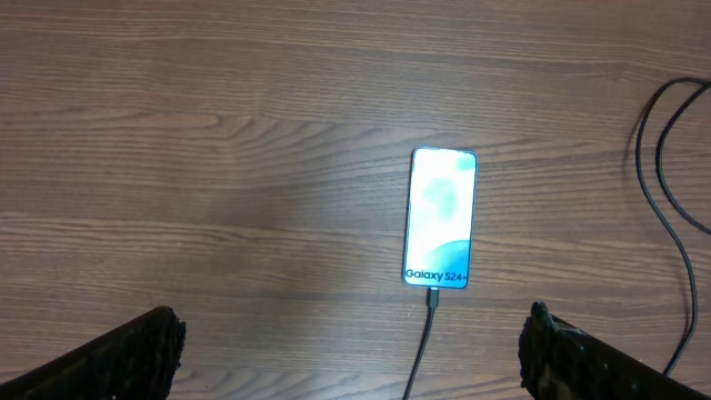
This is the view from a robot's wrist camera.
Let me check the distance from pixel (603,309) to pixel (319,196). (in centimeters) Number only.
36.8
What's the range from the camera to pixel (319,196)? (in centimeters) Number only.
41.1
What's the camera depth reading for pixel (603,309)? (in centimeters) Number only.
43.3
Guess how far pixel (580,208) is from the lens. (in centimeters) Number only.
43.4
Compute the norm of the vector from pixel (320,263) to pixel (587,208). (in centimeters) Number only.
32.7
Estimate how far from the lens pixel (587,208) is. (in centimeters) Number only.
43.4
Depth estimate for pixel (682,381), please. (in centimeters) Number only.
43.8
